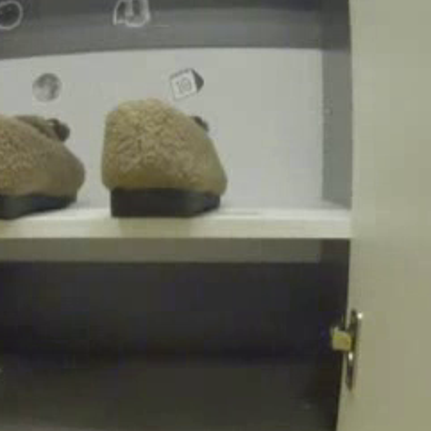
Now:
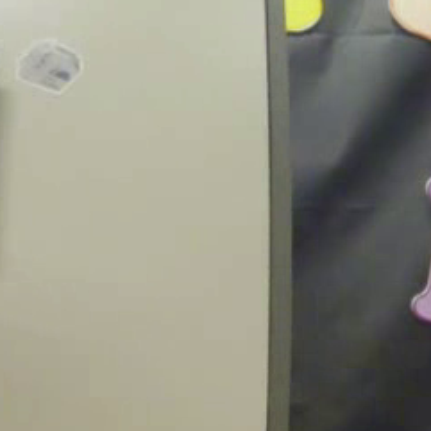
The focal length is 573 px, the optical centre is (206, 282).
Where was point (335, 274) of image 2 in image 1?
hidden
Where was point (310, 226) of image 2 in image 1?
hidden
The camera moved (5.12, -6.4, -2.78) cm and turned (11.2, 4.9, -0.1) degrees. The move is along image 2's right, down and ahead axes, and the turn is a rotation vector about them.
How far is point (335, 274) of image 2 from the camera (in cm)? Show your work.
Same point in image 1: hidden, so can't triangulate
Estimated depth ≈ 99.3 cm
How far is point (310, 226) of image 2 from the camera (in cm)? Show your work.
Same point in image 1: hidden, so can't triangulate
Estimated depth ≈ 99.6 cm
